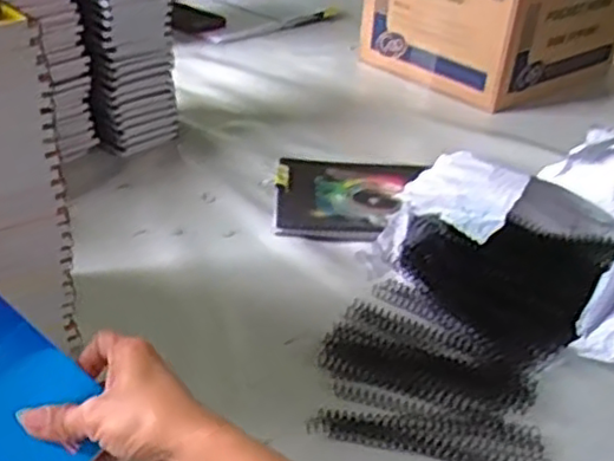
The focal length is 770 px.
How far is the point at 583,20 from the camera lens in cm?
112.3

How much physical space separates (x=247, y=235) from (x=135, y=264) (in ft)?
0.387

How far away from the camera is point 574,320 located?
0.646m

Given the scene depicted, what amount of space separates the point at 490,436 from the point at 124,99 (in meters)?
0.577

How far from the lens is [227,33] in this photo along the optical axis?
4.281ft

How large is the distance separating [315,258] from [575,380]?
254mm

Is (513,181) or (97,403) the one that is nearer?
(97,403)

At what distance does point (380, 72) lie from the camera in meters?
1.181

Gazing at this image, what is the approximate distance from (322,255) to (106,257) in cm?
21.1

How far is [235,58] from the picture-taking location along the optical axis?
1235 mm

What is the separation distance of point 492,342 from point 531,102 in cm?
72.1

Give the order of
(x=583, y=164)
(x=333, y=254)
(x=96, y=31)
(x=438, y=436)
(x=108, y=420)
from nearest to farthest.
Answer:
(x=108, y=420), (x=438, y=436), (x=583, y=164), (x=333, y=254), (x=96, y=31)

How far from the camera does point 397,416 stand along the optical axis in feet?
1.861

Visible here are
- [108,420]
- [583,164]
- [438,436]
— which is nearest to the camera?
[108,420]

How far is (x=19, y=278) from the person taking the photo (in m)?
0.556

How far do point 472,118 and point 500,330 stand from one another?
0.525 meters

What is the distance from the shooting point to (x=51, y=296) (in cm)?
58.0

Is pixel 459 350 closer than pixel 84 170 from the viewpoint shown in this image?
Yes

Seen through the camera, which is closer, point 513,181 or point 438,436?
point 438,436

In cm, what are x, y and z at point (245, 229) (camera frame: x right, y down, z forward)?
(-6.5, 0.1, 78.9)

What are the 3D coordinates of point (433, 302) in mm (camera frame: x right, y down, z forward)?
(108, 63, 674)

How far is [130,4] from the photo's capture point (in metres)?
0.871

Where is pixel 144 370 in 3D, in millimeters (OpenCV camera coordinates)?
(-88, 76, 401)
